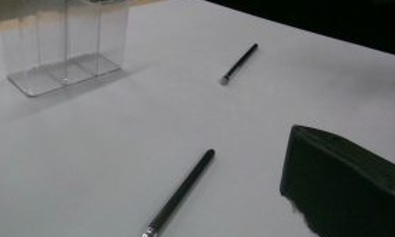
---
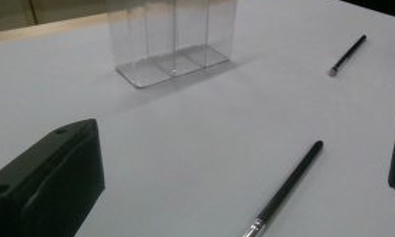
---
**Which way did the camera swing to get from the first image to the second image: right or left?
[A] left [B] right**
[A] left

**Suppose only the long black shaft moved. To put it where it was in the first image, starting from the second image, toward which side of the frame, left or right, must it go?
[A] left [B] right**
[A] left

